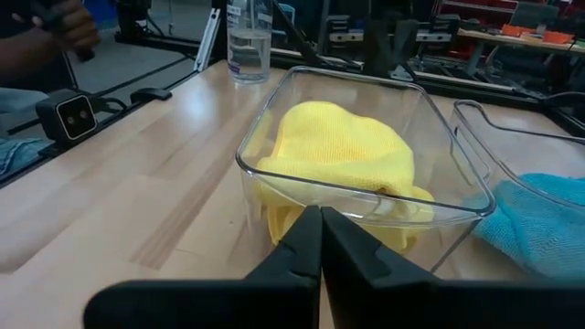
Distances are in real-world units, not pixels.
Query: The point at column 358, row 195 and the point at column 335, row 313: distance? No need to be exact. Tell me briefly.
Result: Somewhere around 9 cm.
Query: What distance separates the point at column 448, row 87 from the camera? No need to be exact. Tell me briefly.
Result: Approximately 64 cm.
Query: Give me the range from the camera to the point at column 335, row 313. No need to be exact. Answer in a sentence.
Result: It's 8 cm away.
Query: Depth-wise, which is further back, the point at column 358, row 195 or the point at column 569, row 21? Answer in a sentence.
Result: The point at column 569, row 21 is further away.
Query: I'm wondering how far the point at column 132, row 98 is from the point at column 525, row 29. No need to be exact. Tell me briefly.
Result: Close to 322 cm.
